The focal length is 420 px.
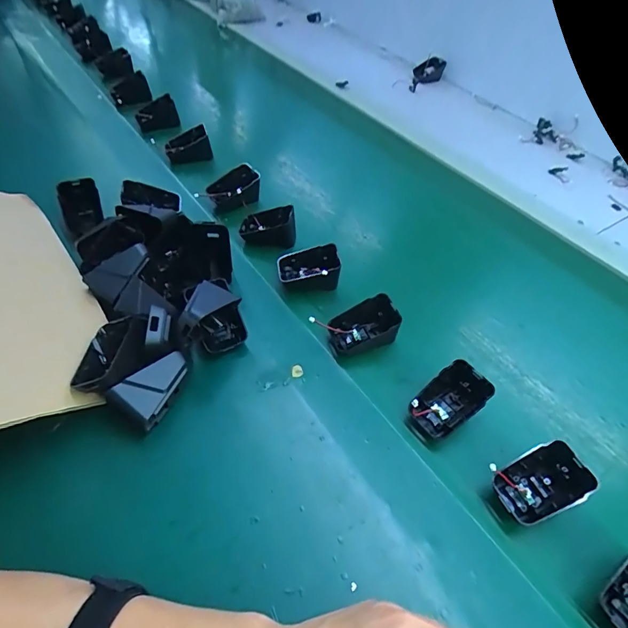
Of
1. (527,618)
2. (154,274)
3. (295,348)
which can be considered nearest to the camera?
(527,618)

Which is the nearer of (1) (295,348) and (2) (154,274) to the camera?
(1) (295,348)

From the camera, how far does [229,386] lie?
1.291 feet

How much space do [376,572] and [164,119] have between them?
705 millimetres

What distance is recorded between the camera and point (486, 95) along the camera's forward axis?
909 millimetres

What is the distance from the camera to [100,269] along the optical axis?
0.424m

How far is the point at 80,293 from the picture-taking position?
1.418 ft

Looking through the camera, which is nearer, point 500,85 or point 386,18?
point 500,85

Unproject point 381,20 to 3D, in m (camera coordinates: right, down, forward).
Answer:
(0.173, -0.756, 1.092)

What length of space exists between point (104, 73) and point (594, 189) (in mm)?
955

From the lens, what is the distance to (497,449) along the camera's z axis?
381 mm

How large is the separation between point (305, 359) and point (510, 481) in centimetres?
20.3

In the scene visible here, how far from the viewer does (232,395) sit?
1.271ft

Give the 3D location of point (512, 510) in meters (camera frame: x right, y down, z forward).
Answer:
(0.155, 0.153, 0.330)

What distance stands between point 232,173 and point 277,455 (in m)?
0.386

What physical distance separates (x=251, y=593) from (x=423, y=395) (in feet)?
0.670

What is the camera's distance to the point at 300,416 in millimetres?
374

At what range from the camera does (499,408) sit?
0.404 metres

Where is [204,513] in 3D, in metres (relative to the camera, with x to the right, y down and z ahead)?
(-0.083, 0.151, 0.321)

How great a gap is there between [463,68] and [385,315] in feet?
2.572

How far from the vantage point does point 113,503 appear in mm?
327

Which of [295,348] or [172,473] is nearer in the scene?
[172,473]

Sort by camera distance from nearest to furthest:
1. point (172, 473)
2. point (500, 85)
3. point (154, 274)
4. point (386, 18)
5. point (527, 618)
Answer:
point (527, 618), point (172, 473), point (154, 274), point (500, 85), point (386, 18)
